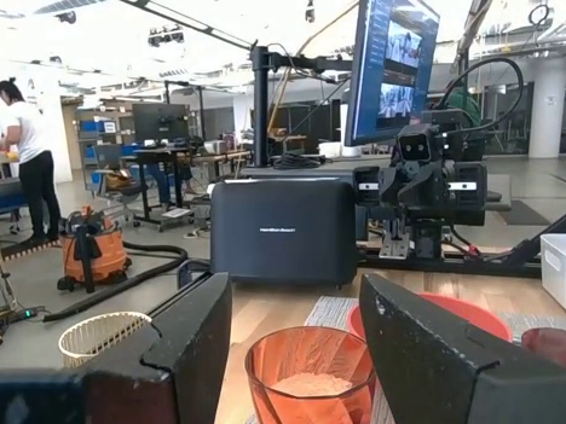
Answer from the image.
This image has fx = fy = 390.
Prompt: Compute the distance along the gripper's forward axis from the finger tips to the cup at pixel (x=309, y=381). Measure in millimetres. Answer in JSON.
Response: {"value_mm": 144}

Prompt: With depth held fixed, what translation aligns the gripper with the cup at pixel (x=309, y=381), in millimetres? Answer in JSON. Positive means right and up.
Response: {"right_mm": 26, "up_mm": -163}

